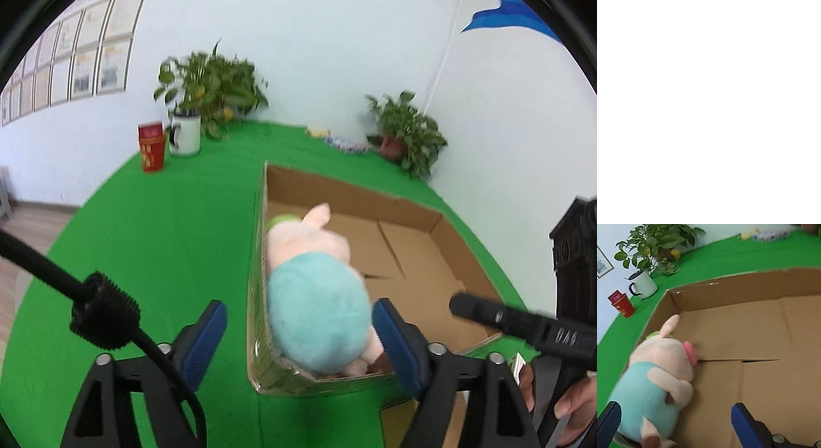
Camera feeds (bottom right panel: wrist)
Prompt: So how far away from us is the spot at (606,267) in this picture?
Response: 109.1 centimeters

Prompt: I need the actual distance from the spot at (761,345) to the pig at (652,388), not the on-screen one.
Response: 19.3 centimeters

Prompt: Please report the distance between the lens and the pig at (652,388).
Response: 18.1 centimeters

